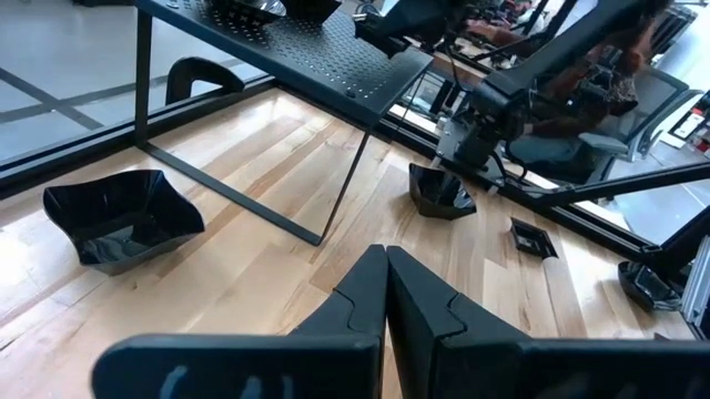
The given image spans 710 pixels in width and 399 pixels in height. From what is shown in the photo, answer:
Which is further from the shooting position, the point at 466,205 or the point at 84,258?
the point at 466,205

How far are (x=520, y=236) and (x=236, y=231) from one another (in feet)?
1.29

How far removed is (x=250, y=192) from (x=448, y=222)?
265 mm

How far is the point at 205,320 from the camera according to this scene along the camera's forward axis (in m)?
0.26

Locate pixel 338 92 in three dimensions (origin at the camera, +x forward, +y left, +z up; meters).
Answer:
(0.285, 0.015, 0.087)

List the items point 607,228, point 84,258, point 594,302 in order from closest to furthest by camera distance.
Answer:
point 84,258, point 594,302, point 607,228

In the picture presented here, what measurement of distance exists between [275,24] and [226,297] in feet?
0.90

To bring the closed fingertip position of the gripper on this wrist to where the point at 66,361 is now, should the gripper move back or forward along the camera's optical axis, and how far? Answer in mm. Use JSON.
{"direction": "forward", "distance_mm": 104}

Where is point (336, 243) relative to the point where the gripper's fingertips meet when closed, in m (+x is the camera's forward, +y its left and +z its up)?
(0.270, 0.032, -0.024)

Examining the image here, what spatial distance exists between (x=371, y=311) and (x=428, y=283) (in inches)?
0.75

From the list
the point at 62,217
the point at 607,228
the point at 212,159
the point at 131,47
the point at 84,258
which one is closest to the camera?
the point at 84,258

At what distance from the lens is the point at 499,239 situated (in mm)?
504

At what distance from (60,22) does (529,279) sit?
123.69 inches

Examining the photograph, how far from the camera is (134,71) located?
219.9cm

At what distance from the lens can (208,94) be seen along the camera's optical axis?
48.5 cm

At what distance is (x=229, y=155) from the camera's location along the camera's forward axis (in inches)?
16.90

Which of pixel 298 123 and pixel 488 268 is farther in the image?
pixel 298 123

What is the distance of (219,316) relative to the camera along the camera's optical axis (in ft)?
0.89

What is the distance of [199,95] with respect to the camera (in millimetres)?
474

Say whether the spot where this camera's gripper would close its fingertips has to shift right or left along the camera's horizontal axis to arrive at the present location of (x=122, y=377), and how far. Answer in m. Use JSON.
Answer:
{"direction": "left", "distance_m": 0.033}

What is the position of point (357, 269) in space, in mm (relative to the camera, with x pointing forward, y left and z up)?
(85, 0, -16)

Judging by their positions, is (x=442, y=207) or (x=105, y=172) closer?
(x=105, y=172)

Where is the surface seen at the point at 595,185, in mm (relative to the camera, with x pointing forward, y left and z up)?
(580, -387, 28)

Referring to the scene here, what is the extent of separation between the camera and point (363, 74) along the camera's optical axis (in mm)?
343

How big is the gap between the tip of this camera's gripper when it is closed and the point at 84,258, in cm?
22.9

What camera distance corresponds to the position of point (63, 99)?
1.76 metres

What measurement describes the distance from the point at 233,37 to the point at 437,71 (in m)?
1.36
